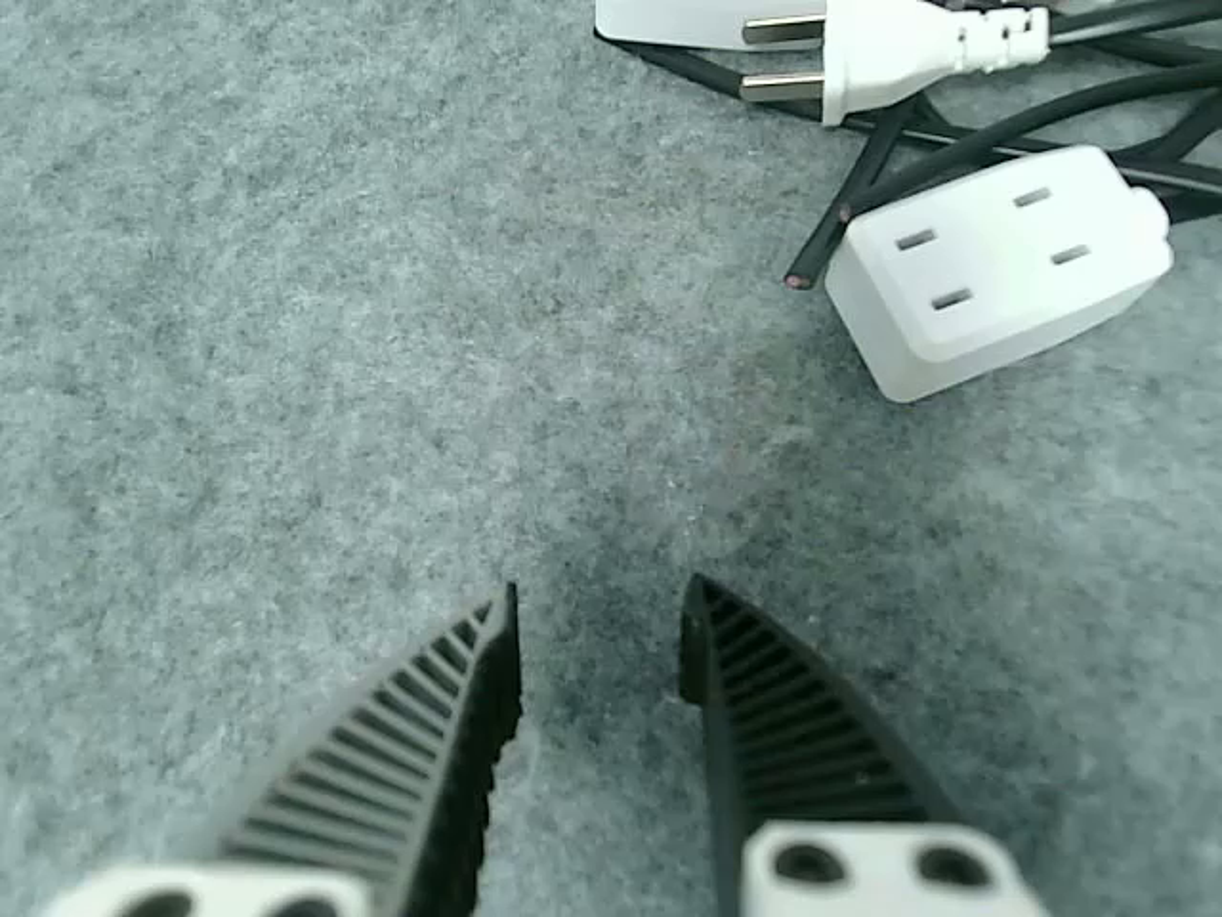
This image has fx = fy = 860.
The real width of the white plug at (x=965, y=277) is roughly 32 millimeters.
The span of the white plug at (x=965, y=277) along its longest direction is 55 millimeters.
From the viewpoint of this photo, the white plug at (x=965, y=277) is 141 millimeters away.
